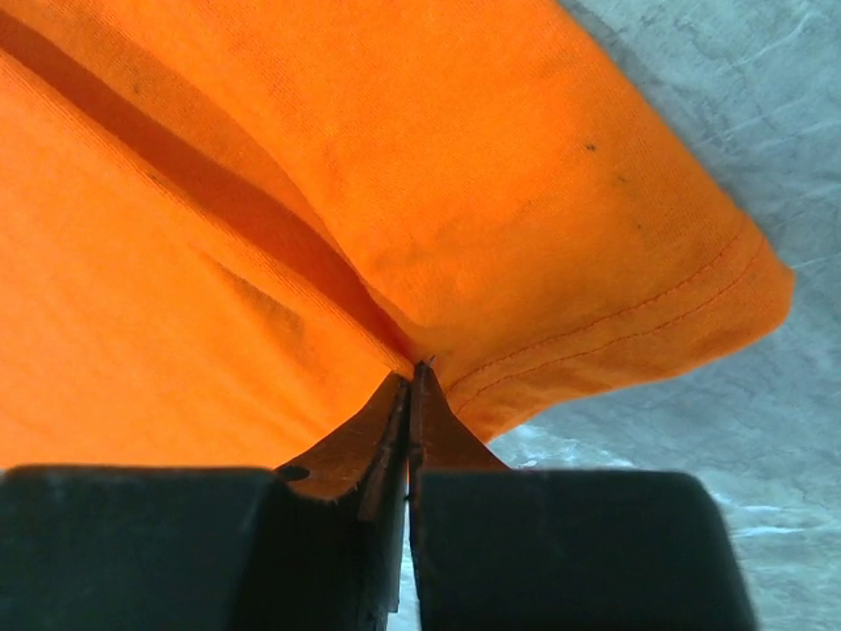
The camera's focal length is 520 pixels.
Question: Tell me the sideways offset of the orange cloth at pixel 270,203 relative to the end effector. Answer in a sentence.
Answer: I need to move sideways to line up with the orange cloth at pixel 270,203, and the move is 3.7 centimeters to the left.

